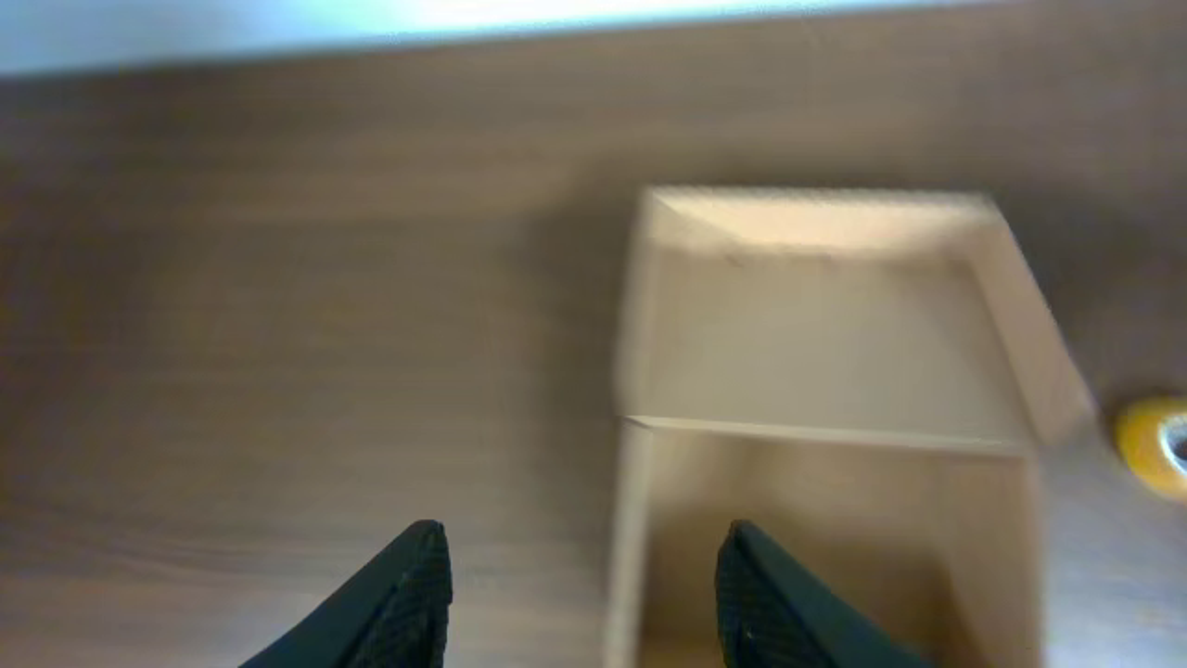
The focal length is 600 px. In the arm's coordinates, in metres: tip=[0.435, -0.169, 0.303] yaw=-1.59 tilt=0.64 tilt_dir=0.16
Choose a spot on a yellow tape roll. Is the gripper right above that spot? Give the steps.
Yellow tape roll: pixel (1152, 425)
Going straight down, the gripper lands at: (656, 468)
Offset right in the image ≈ 0.289 m
Offset up in the image ≈ 0.028 m
Image right, in the arm's axes = (cos(yaw), sin(yaw)) = (cos(-1.59), sin(-1.59)) = (-0.019, -1.000)
Image up, in the arm's axes = (-sin(yaw), cos(yaw)) = (1.000, -0.019)
Move = offset right · image right + offset up · image up = 0.289 · (-0.019, -1.000) + 0.028 · (1.000, -0.019) = (0.023, -0.290) m
New position = tip + move = (0.435, -0.169) + (0.023, -0.290) = (0.458, -0.459) m
Length of the move = √(0.023² + (-0.290)²) = 0.291 m
Lined up (within 0.02 m)? 0.291 ≥ 0.02, so no
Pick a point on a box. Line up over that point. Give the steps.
Box: pixel (850, 386)
Going straight down, the gripper lands at: (656, 468)
Offset right in the image ≈ 0.103 m
Offset up in the image ≈ 0.046 m
Image right, in the arm's axes = (cos(yaw), sin(yaw)) = (cos(-1.59), sin(-1.59)) = (-0.019, -1.000)
Image up, in the arm's axes = (-sin(yaw), cos(yaw)) = (1.000, -0.019)
Move = offset right · image right + offset up · image up = 0.103 · (-0.019, -1.000) + 0.046 · (1.000, -0.019) = (0.044, -0.104) m
New position = tip + move = (0.435, -0.169) + (0.044, -0.104) = (0.479, -0.273) m
Length of the move = √(0.044² + (-0.104)²) = 0.113 m
Already lined up (within 0.02 m)? 0.113 ≥ 0.02, so no
